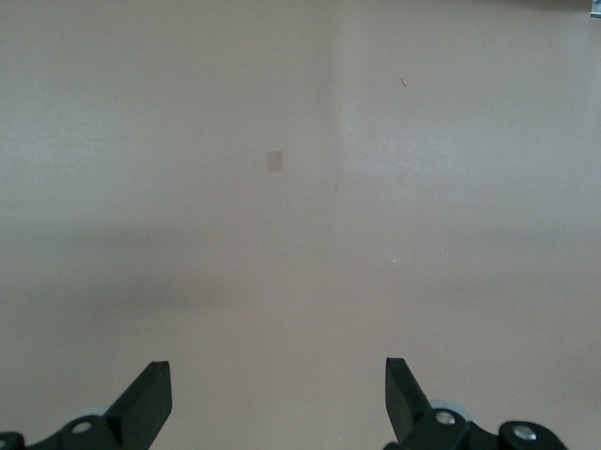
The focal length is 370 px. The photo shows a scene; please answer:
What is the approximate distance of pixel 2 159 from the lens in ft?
1.667

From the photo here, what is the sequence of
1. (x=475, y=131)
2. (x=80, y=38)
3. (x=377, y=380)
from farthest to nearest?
1. (x=377, y=380)
2. (x=475, y=131)
3. (x=80, y=38)

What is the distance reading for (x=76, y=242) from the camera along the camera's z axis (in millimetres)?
532

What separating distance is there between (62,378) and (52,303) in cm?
12.1

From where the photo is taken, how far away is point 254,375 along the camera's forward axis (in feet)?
1.919

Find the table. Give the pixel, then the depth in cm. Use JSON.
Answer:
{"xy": [301, 233], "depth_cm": 56.1}

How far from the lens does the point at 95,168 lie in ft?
1.708

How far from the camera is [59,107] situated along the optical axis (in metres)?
0.506

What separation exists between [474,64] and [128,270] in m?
0.610

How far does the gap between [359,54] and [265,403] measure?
1.853 ft

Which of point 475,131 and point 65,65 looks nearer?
point 65,65

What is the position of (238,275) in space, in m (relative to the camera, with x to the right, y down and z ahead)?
(-0.101, 0.071, 0.561)

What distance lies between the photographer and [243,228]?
55.2 cm

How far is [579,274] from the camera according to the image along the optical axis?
0.612 m

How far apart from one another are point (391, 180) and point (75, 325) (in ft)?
1.741

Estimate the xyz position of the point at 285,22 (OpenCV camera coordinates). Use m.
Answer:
(-0.025, -0.295, 0.517)

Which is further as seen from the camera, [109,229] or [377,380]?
[377,380]

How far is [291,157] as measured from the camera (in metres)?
0.543
